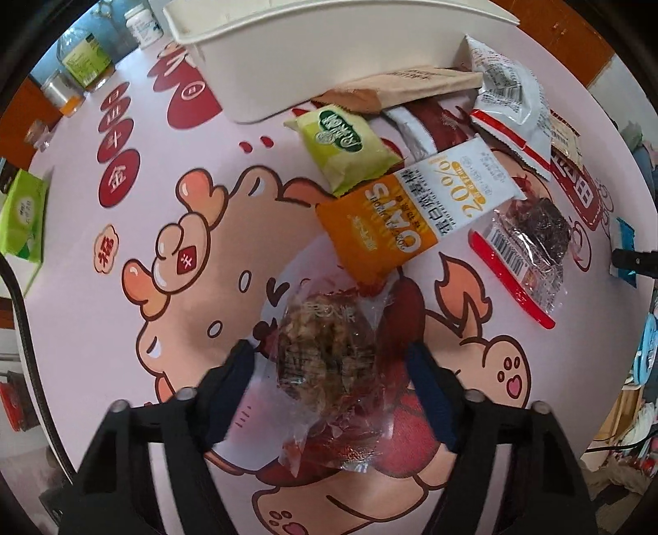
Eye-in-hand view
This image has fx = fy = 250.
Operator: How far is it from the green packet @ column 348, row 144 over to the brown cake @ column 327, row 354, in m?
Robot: Roughly 0.11 m.
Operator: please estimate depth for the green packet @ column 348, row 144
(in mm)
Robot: Roughly 128 mm.
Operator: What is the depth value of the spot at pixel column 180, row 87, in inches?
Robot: Roughly 7 in.
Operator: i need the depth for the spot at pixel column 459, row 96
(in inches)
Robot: Roughly 6 in.
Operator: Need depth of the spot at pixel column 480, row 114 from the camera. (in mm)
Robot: Roughly 123 mm.
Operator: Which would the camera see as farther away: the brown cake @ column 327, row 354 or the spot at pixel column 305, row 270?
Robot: The spot at pixel column 305, row 270.
